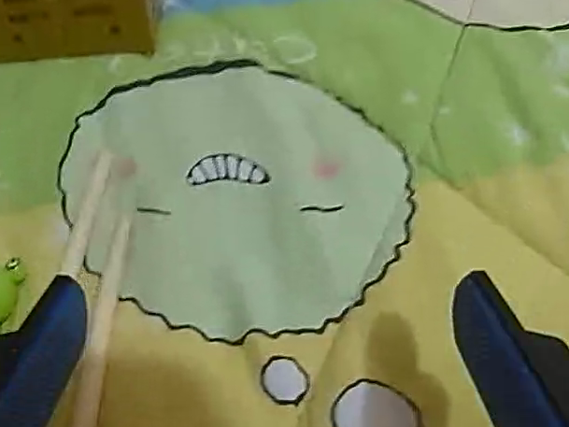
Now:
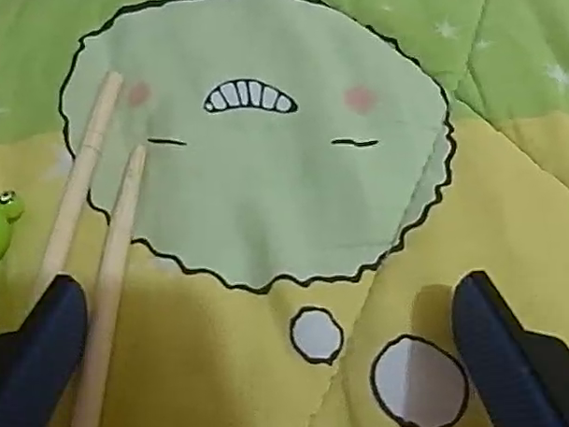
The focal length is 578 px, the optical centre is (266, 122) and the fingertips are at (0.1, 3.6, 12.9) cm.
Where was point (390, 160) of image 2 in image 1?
[353, 223]
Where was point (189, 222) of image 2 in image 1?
[172, 283]
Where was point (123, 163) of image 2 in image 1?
[114, 230]
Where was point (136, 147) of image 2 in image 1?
[125, 215]
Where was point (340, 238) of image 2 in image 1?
[307, 295]
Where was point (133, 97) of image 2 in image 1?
[122, 172]
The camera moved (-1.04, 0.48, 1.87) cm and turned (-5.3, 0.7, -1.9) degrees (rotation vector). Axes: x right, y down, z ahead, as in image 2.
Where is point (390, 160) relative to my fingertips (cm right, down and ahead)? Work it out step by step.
Match in image 1: (353, 223)
Lens distortion: small
Corrected for the turn = (353, 223) rotated by (5.3, -0.7, 1.9) degrees = (342, 171)
Parallax in x = 342 − 390 = -48 px
Pixels from centre = 342 − 266 = 76 px
Depth = (focal length × move right − pixels from centre × move ahead) ÷ parallax = (578 × (-1.04) − 76 × 1.87) ÷ (-48) = (-601.12 − 142.12) ÷ (-48) = -743.24 ÷ (-48) = 15.5 cm
Right of the camera = (x − centre x) × depth ÷ focal length = (390 − 266) × 15.5 ÷ 578 = 3.3 cm
Down from the camera = (y − centre y) × depth ÷ focal length = (160 − 122) × 15.5 ÷ 578 = 1.0 cm
From the fingertips = (right, down, depth) − fingertips = (3.3, 1.0, 15.5) − (0.1, 3.6, 12.9) = (3.2, -2.6, 2.6) cm
Would the fingertips close on that exact spot? no
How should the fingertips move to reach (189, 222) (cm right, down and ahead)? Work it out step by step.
Match in image 1: (172, 283)
Lens distortion: too large to triangulate
Depth ≈ 13.9 cm
Right of the camera = (x − centre x) × depth ÷ focal length = (189 − 266) × 13.9 ÷ 578 = -1.9 cm
Down from the camera = (y − centre y) × depth ÷ focal length = (222 − 122) × 13.9 ÷ 578 = 2.4 cm
From the fingertips = (right, down, depth) − fingertips = (-1.9, 2.4, 13.9) − (0.1, 3.6, 12.9) = (-2.0, -1.2, 1.0) cm
Would the fingertips close on that exact spot? maybe
